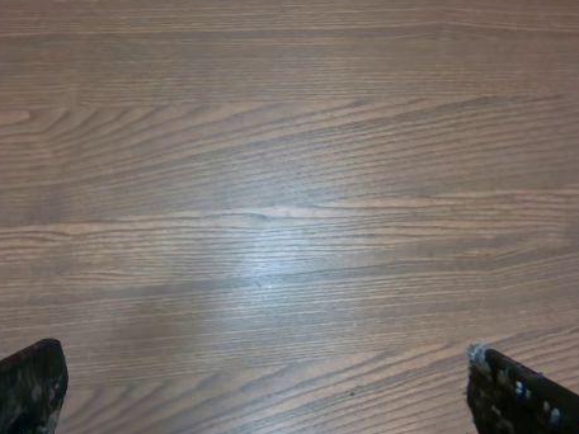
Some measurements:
The surface at (136, 338) has a depth from the camera of 0.40 meters.
As for the surface at (27, 156) and the surface at (419, 124), the farther away is the surface at (419, 124).
From the lens, the surface at (128, 103) is about 0.44 meters away.
The surface at (128, 103) lies at a distance from the surface at (545, 297) of about 0.51 meters.
From the surface at (27, 156) to the surface at (45, 208) it is 0.06 meters.
Looking at the surface at (45, 208) and the surface at (545, 297), the camera sits closer to the surface at (45, 208).
